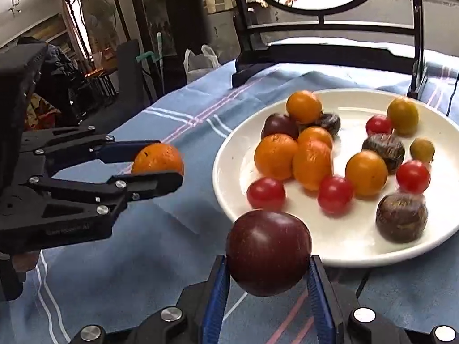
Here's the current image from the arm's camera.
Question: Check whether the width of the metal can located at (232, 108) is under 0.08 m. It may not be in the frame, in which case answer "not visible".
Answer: not visible

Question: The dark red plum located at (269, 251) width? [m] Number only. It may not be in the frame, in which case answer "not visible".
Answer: 0.036

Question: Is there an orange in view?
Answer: yes

